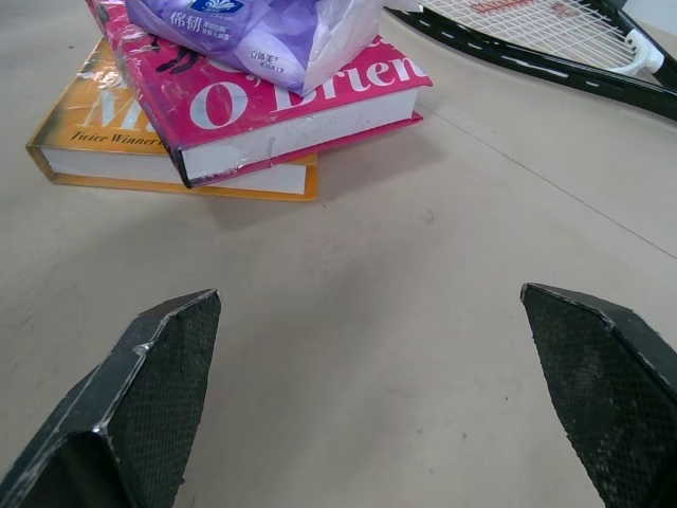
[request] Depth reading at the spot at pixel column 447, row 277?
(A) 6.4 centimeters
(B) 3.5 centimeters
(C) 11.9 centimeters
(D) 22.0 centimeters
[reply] D
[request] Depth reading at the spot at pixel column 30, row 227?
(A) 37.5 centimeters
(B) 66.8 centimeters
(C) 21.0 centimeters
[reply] C
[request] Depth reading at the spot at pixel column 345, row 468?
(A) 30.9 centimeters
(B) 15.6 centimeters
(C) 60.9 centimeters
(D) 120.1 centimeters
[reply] B
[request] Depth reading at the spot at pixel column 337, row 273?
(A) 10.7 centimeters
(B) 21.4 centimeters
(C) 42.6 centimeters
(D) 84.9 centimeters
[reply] B
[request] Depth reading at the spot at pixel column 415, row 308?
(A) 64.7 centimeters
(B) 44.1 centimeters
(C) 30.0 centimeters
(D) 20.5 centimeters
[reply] D
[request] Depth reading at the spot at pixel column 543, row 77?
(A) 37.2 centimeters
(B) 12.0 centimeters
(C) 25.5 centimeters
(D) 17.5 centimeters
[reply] A
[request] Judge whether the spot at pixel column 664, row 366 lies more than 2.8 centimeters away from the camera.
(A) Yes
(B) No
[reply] A
